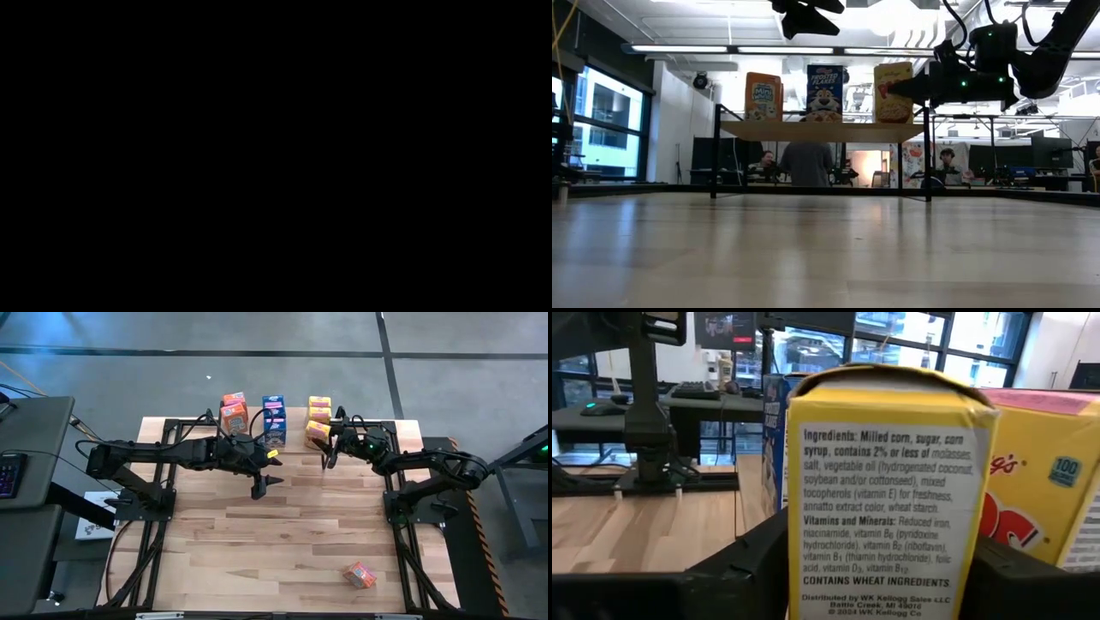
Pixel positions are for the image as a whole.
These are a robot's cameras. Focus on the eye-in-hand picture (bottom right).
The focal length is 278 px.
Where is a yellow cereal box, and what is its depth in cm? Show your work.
Position in the image: (881, 509)
Endpoints: (788, 491), (984, 491)
Span in pixels = 984 - 788 = 196 px
True span: about 4.3 cm
Distance = focal length * true span / span in pixels = 278 * 4.3 / 196 = 6.1 cm
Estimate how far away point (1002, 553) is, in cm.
6.5
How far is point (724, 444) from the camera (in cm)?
307.7
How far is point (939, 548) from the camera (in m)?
0.064
